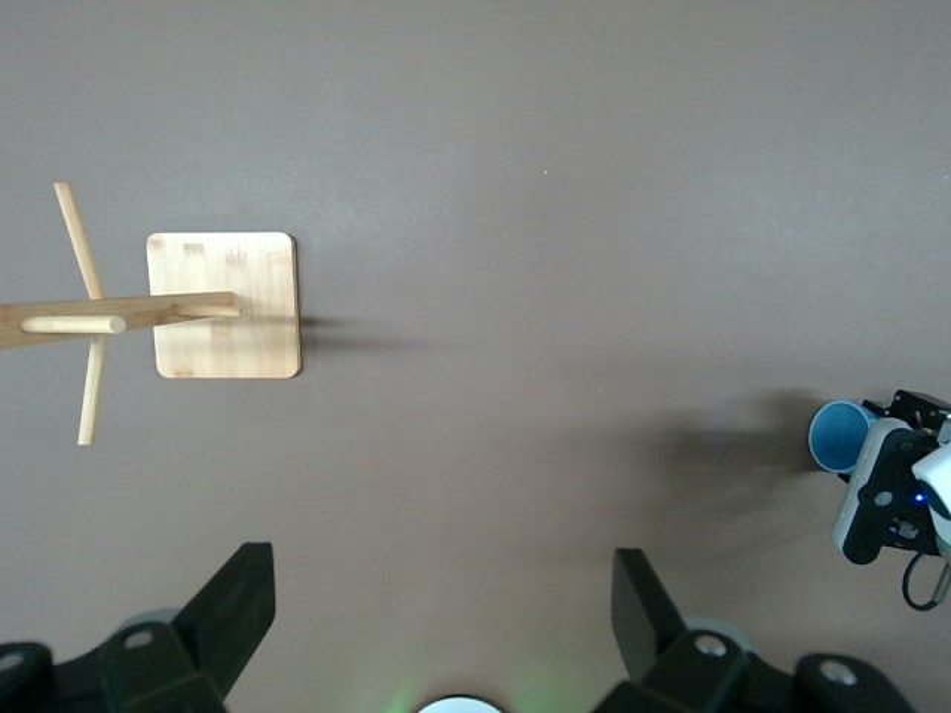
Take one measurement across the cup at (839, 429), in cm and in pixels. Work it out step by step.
Physical size: about 7.2 cm
Edges: (823, 466), (852, 403)
Size in pixels = sqrt((852 - 823)^2 + (466 - 403)^2) = 69 px
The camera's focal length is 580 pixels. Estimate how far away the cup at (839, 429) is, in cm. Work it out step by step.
Depth = focal length * physical size / size in pixels = 580 * 7.2 / 69 = 60.5 cm
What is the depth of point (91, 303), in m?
0.40
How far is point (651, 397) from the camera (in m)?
0.65
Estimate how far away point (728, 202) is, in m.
0.62
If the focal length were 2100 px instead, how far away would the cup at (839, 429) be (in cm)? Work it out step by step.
Depth = focal length * physical size / size in pixels = 2100 * 7.2 / 69 = 219.1 cm
